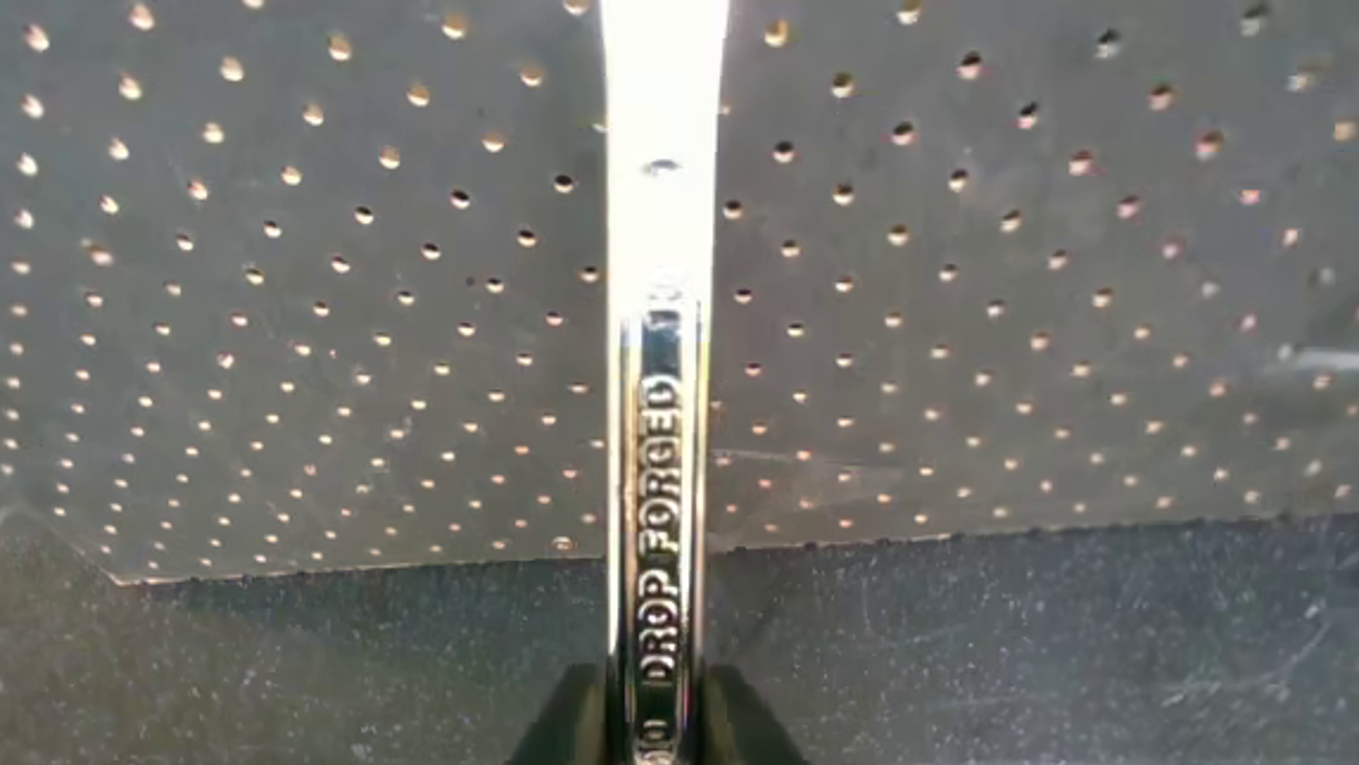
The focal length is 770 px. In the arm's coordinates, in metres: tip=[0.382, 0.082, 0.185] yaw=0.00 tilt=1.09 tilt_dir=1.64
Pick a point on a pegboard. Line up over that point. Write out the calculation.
Pegboard: at (248, 236)
Where the gripper would land: below the image
Gap right in the image: about -0.109 m
Gap up in the image: about 0.122 m
Image right, in the arm's axes = (cos(yaw), sin(yaw)) = (cos(0.00), sin(0.00)) = (1.000, 0.000)
Image up, in the arm's axes = (-sin(yaw), cos(yaw)) = (0.000, 1.000)
Move = gap right * image right + gap up * image up = -0.109 * (1.000, 0.000) + 0.122 * (0.000, 1.000) = (-0.109, 0.122) m
New position = tip + move = (0.382, 0.082) + (-0.109, 0.122) = (0.273, 0.204) m
Distance to move = sqrt((-0.109)^2 + 0.122^2) = 0.164 m
Already lined up (within 0.02 m)? 0.164 >= 0.02, so no
